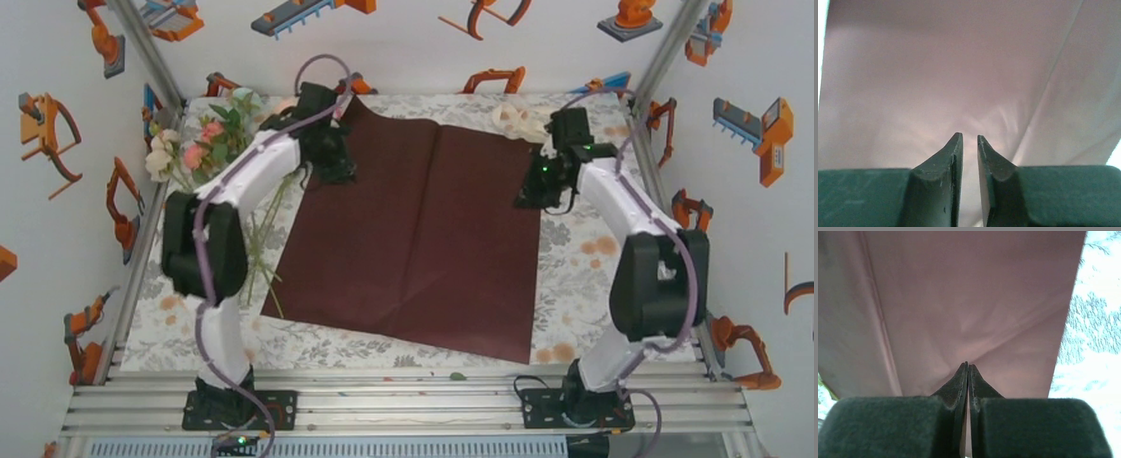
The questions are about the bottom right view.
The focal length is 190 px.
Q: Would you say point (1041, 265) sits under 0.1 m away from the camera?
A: No
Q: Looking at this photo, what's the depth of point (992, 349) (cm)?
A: 24.7 cm
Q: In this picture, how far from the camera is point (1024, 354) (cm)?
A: 23.3 cm
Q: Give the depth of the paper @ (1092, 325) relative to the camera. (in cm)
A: 18.9 cm
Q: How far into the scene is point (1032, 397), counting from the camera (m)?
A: 0.257 m
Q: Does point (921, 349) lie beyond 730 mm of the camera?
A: No
